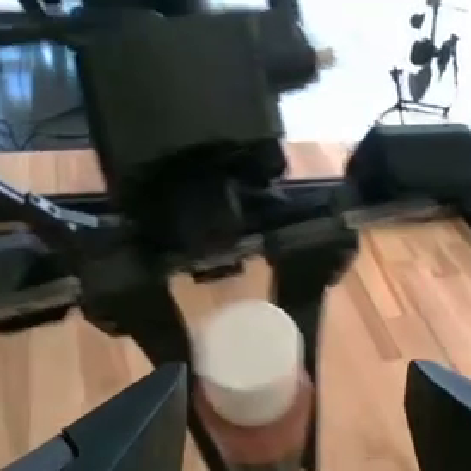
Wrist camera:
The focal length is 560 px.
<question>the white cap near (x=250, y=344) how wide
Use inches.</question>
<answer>1.0 inches</answer>
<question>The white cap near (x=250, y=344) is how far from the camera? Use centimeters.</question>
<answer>14.3 centimeters</answer>
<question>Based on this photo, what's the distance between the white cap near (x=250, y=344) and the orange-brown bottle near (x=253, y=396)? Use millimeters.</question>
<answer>13 millimeters</answer>
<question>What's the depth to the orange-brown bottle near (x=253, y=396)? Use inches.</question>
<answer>5.5 inches</answer>
